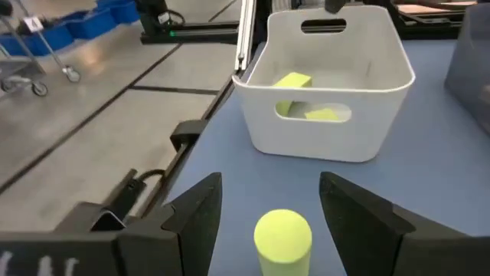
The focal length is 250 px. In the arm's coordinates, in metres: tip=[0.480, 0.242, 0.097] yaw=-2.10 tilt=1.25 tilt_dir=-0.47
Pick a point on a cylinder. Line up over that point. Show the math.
Cylinder: pixel (282, 234)
Going straight down, the gripper lands at: (278, 225)
Error right in the picture ~ 0.002 m
Error up in the picture ~ -0.006 m
Picture right, in the arm's axes = (cos(yaw), sin(yaw)) = (cos(-2.10), sin(-2.10)) = (-0.505, -0.863)
Picture up, in the arm's axes = (-sin(yaw), cos(yaw)) = (0.863, -0.505)
Move = error right * picture right + error up * picture up = 0.002 * (-0.505, -0.863) + (-0.006) * (0.863, -0.505) = (-0.006, 0.001) m
Goal = tip + move = (0.480, 0.242) + (-0.006, 0.001) = (0.474, 0.243) m
Distance to move = sqrt((-0.006)**2 + 0.001**2) = 0.006 m
Lined up to begin with (within 0.02 m)? 0.006 < 0.02, so yes
